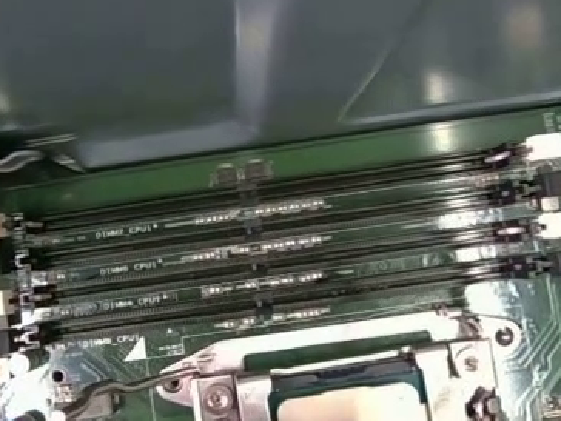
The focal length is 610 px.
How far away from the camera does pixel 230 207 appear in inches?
6.83

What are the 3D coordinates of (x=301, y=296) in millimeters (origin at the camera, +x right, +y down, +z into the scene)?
(6, 24, 173)

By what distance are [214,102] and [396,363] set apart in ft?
0.284

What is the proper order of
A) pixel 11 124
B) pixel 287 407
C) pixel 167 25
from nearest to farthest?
1. pixel 167 25
2. pixel 11 124
3. pixel 287 407

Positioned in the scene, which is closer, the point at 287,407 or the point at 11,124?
the point at 11,124

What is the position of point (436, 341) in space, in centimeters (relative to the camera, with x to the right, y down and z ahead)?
(4.3, 3.6, 17.3)

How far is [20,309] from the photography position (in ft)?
0.505

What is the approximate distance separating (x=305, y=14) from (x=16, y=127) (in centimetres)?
7.8

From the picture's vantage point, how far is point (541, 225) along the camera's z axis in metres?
0.166

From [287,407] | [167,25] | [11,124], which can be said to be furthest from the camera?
[287,407]

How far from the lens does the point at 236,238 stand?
17.3 cm

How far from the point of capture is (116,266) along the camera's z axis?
169 mm

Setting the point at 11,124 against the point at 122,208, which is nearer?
the point at 11,124

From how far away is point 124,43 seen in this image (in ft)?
0.327

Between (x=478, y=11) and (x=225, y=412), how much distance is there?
0.116 meters

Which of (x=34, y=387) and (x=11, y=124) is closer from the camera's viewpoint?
(x=11, y=124)

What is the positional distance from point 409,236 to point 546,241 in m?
0.035

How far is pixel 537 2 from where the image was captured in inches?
4.11

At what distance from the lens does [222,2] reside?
89 millimetres

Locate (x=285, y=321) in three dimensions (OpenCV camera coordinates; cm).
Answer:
(0.1, 3.1, 17.2)

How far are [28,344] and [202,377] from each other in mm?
48

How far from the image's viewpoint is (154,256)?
0.560 ft

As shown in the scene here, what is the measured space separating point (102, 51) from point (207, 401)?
3.99 inches
